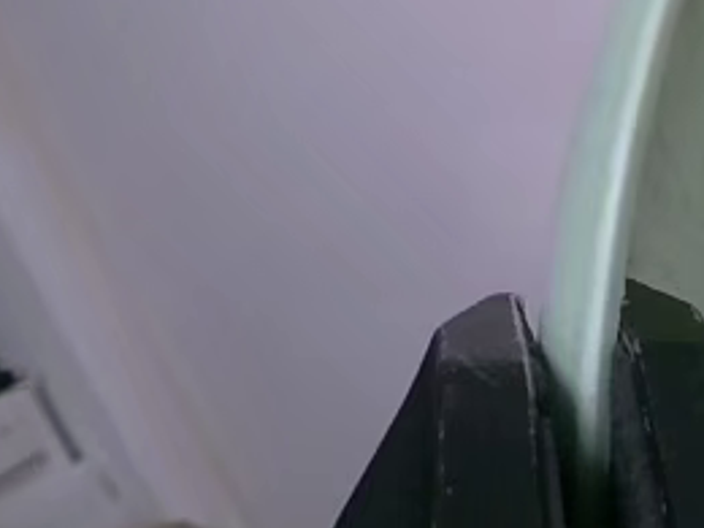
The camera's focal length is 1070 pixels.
Point <607, 513> appears at a camera distance of 0.073 metres.
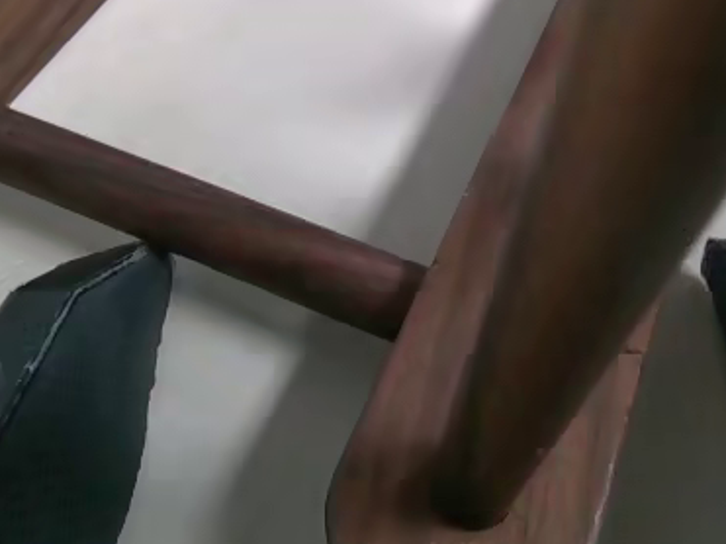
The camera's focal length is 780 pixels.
Point <272, 523> appears at a camera distance of 0.086 metres.
